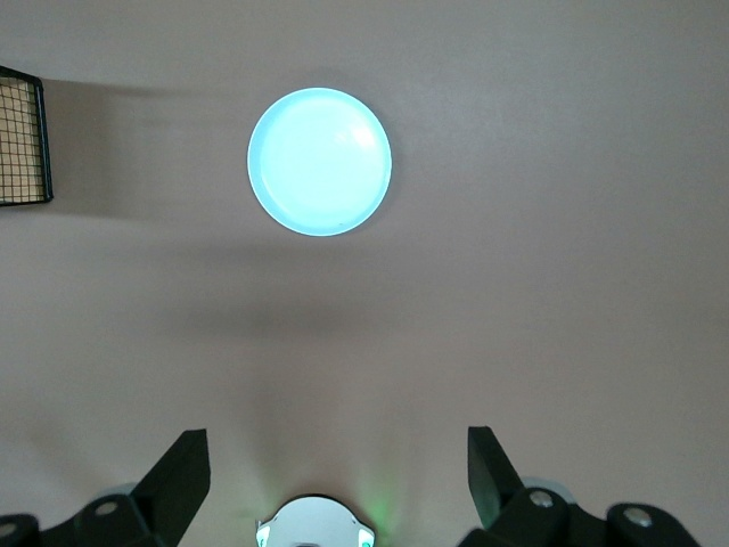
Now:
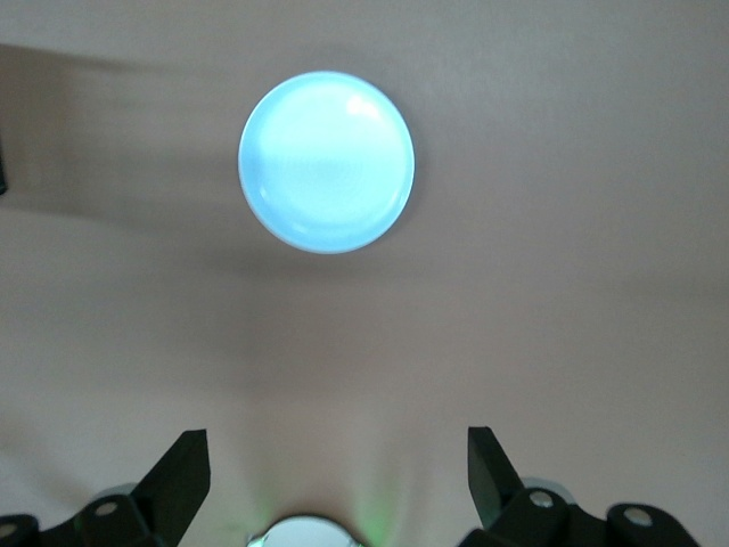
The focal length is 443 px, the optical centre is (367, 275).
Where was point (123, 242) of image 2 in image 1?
[148, 238]
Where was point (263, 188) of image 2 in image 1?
[267, 185]
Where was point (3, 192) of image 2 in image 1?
[50, 200]
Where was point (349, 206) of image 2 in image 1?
[339, 198]
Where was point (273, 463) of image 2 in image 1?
[279, 444]
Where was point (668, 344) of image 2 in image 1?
[623, 309]
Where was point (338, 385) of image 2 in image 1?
[336, 362]
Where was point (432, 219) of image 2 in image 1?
[409, 206]
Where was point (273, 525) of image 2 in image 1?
[282, 507]
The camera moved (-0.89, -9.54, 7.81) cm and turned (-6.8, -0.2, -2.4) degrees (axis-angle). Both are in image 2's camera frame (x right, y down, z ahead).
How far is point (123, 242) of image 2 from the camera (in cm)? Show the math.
Match in image 1: (148, 238)
Lens distortion: small
Without the rotation = (148, 238) rotated by (6.8, 0.2, 2.4) degrees = (149, 175)
Disparity in y = 175 - 242 = -67 px
Pixels from centre = 175 - 275 = -100 px
Depth = (focal length × move down - pixels from centre × move ahead) / disparity = (443 × (-9.54) - (-100) × 7.81) / (-67) = (-4226.22 - (-781)) / (-67) = -3445.22 / (-67) = 51.4 cm
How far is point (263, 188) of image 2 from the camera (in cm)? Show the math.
Match in image 1: (267, 185)
Lens distortion: small
Without the rotation = (267, 185) rotated by (6.8, 0.2, 2.4) degrees = (270, 124)
Disparity in y = 124 - 188 = -64 px
Pixels from centre = 124 - 275 = -151 px
Depth = (focal length × move down - pixels from centre × move ahead) / disparity = (443 × (-9.54) - (-151) × 7.81) / (-64) = (-4226.22 - (-1179.31)) / (-64) = -3046.91 / (-64) = 47.6 cm
